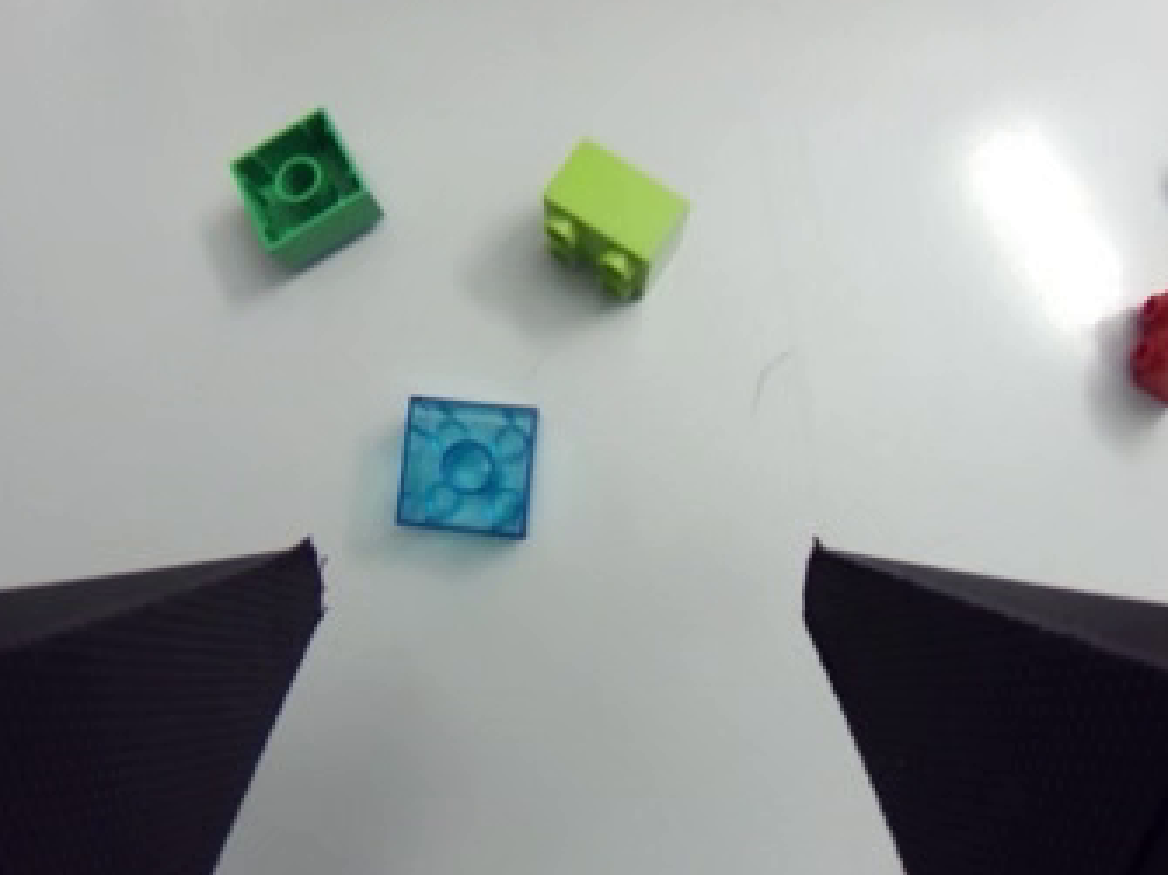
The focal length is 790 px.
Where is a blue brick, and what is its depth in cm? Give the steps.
Location: (465, 465)
Endpoints: (403, 460), (531, 474)
Size in the image = √((531 − 403)² + (474 − 460)²) = 129 px
Physical size ≈ 3.1 cm
Depth = focal length × physical size / size in the image = 790 × 3.1 / 129 = 19.0 cm
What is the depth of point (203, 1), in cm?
24.0
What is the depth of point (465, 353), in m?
0.213
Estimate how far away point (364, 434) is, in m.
0.211
